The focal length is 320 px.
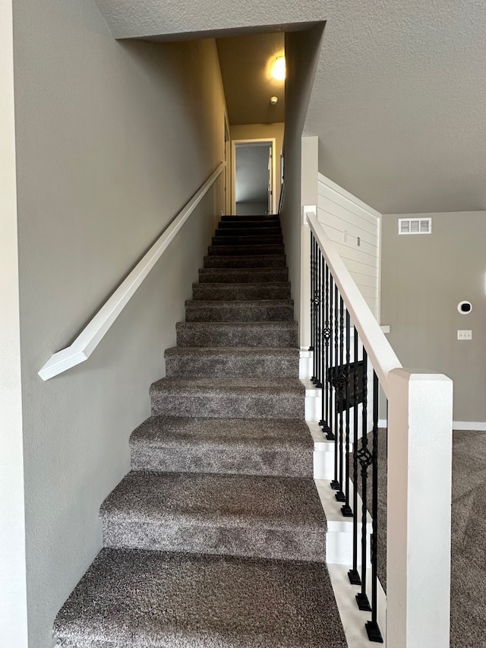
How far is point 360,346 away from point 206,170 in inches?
101

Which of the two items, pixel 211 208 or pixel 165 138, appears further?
pixel 211 208

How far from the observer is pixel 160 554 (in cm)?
128

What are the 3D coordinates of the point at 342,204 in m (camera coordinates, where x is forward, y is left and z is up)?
(2.93, -0.90, 1.08)

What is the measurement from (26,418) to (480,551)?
83.8 inches

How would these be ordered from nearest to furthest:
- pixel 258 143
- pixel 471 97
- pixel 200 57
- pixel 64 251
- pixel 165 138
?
pixel 64 251 < pixel 471 97 < pixel 165 138 < pixel 200 57 < pixel 258 143

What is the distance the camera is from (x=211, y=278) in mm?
3217

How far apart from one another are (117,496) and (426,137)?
2714 mm

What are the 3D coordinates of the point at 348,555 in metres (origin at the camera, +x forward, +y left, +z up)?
(1.22, -0.40, -0.87)

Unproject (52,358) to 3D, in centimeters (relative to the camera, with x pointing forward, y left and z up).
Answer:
(104, 61, -11)

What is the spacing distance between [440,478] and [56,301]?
47.0 inches

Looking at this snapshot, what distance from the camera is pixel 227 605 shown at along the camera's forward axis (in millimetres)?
1039

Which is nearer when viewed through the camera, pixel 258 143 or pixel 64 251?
pixel 64 251

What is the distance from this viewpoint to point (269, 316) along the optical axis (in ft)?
8.74

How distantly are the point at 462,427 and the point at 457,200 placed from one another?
2.38 meters

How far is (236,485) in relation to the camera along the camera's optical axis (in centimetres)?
145

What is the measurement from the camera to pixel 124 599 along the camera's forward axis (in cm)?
107

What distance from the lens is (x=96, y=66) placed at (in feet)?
4.36

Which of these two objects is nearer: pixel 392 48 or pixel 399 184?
pixel 392 48

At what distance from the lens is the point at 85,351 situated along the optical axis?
1.07 metres

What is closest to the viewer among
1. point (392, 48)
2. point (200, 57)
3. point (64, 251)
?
point (64, 251)

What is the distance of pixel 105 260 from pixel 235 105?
5.72m

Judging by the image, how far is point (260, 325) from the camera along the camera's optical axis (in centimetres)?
242
